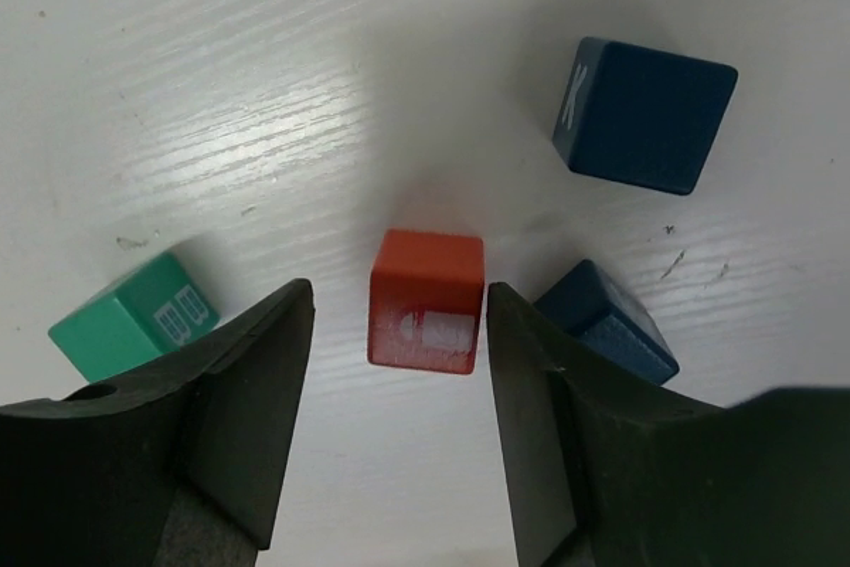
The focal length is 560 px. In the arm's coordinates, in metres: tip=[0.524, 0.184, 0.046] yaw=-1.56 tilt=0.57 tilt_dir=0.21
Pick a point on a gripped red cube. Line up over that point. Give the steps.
Gripped red cube: pixel (427, 284)
Spot straight below the gripper: (397, 294)
Gap right in the picture ≈ 0.009 m
Gap up in the picture ≈ 0.005 m
Picture right, in the arm's axes = (cos(yaw), sin(yaw)) = (cos(-1.56), sin(-1.56)) = (0.011, -1.000)
Picture up, in the arm's axes = (-sin(yaw), cos(yaw)) = (1.000, 0.011)
Move = gap right × picture right + gap up × picture up = 0.009 × (0.011, -1.000) + 0.005 × (1.000, 0.011) = (0.005, -0.009) m
Target = tip + move = (0.524, 0.184) + (0.005, -0.009) = (0.529, 0.175) m
Distance to move = √(0.005² + (-0.009)²) = 0.010 m
Lined up before moving (within 0.02 m)? 0.010 < 0.02, so yes
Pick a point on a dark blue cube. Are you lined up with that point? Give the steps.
Dark blue cube: pixel (641, 109)
Spot straight below the gripper: (397, 294)
Gap right in the picture ≈ 0.057 m
Gap up in the picture ≈ 0.050 m
Picture right, in the arm's axes = (cos(yaw), sin(yaw)) = (cos(-1.56), sin(-1.56)) = (0.011, -1.000)
Picture up, in the arm's axes = (-sin(yaw), cos(yaw)) = (1.000, 0.011)
Move = gap right × picture right + gap up × picture up = 0.057 × (0.011, -1.000) + 0.050 × (1.000, 0.011) = (0.051, -0.056) m
Target = tip + move = (0.524, 0.184) + (0.051, -0.056) = (0.575, 0.128) m
Distance to move = √(0.051² + (-0.056)²) = 0.076 m
Lined up (within 0.02 m)? 0.076 ≥ 0.02, so no
